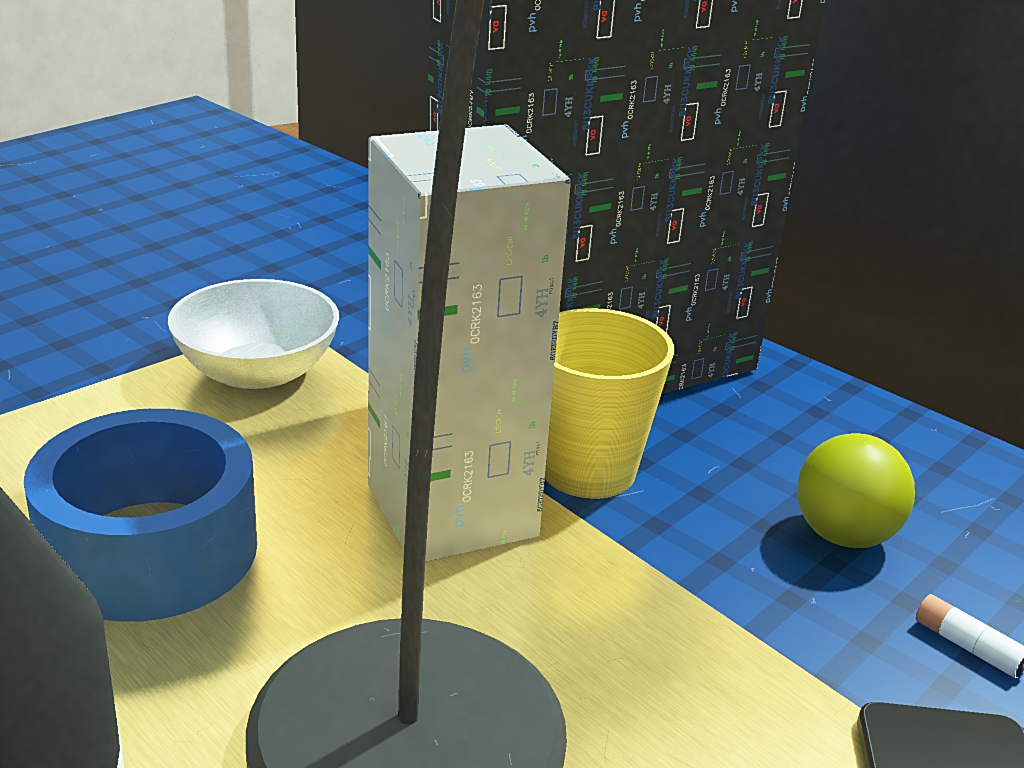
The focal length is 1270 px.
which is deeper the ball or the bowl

bowl

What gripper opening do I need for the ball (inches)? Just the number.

2.2

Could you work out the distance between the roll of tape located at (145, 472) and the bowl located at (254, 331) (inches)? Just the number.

6.6

